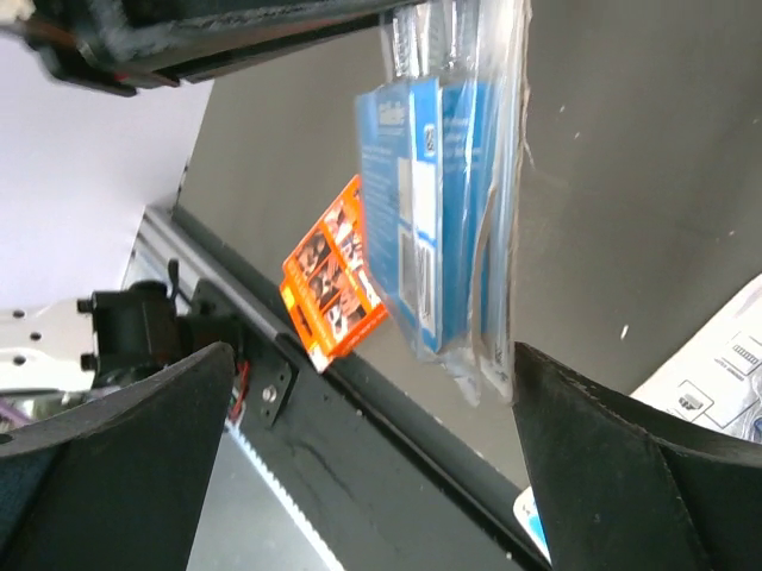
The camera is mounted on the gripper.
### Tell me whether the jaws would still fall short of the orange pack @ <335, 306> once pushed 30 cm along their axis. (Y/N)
N

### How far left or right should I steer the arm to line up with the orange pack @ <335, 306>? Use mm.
left by 32 mm

